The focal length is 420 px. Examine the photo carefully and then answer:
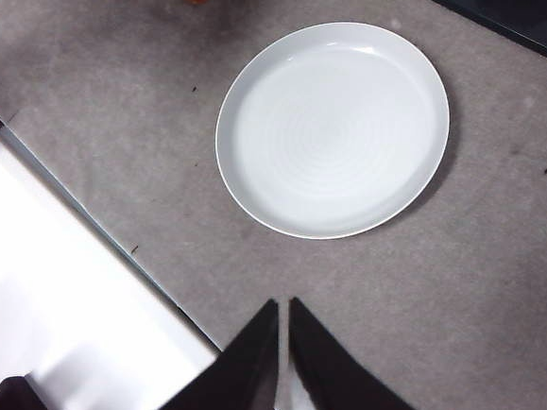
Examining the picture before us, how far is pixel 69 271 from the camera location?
392mm

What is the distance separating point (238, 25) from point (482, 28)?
0.215 metres

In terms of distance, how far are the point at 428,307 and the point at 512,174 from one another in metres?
0.114

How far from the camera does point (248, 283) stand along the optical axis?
13.38 inches

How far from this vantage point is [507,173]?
307 millimetres

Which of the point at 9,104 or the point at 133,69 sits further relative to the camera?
the point at 9,104

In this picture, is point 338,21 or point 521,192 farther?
point 338,21

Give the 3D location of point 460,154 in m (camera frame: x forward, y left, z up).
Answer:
(0.320, -0.141, 0.038)

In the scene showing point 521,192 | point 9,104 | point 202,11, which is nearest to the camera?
point 521,192

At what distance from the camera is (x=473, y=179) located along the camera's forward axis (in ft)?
1.025

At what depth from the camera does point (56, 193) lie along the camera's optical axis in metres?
0.425

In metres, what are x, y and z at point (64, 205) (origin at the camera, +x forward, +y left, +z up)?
(0.417, 0.201, -0.001)

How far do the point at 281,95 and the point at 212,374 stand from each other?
1.048 ft

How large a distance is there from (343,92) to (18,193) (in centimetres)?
33.3

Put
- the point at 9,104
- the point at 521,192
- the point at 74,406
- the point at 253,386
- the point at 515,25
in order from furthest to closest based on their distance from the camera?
the point at 9,104 → the point at 74,406 → the point at 515,25 → the point at 521,192 → the point at 253,386

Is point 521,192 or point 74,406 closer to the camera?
point 521,192

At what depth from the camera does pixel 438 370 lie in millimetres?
285

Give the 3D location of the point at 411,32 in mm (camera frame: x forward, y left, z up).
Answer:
(359, -116, 145)

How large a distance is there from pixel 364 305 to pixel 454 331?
2.46 inches

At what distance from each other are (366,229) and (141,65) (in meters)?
0.284

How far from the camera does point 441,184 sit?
1.043 feet

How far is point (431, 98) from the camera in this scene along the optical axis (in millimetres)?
328

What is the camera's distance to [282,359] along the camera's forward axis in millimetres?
316
